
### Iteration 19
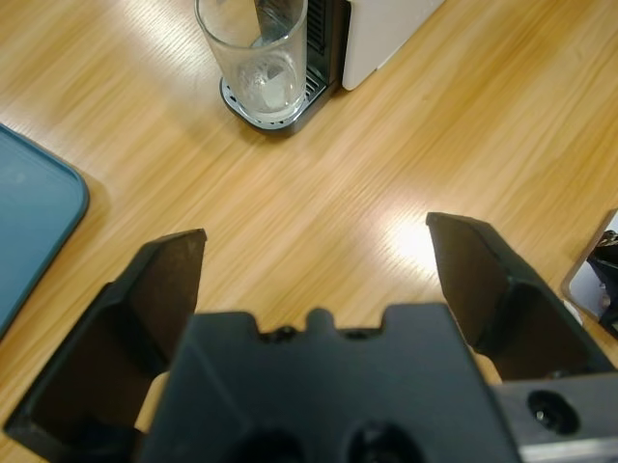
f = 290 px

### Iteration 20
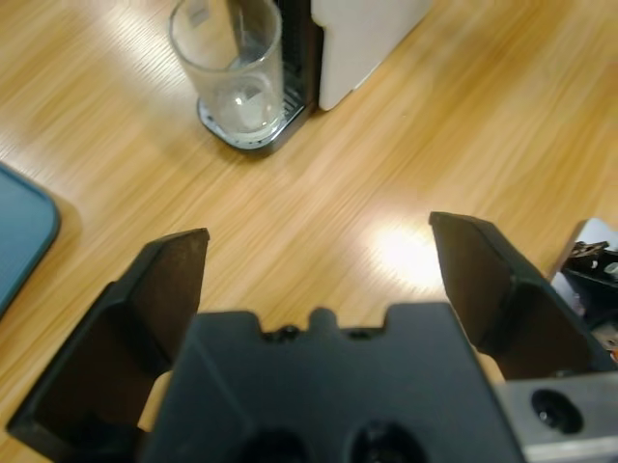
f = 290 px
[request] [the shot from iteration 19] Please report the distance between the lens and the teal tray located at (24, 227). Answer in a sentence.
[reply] The distance from the camera to the teal tray located at (24, 227) is 26.8 centimetres.
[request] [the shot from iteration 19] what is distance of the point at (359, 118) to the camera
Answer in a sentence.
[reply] The camera is separated from the point at (359, 118) by 28.9 centimetres.
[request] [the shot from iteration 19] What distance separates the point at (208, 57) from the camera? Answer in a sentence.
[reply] Seen from the camera, the point at (208, 57) lies at a depth of 29.8 centimetres.
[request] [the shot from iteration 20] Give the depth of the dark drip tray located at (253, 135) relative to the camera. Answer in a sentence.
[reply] The camera depth at the dark drip tray located at (253, 135) is 25.1 centimetres.
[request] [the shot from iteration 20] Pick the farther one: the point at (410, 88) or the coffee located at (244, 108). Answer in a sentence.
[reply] Of the point at (410, 88) and the coffee located at (244, 108), the one farther from the camera is the point at (410, 88).
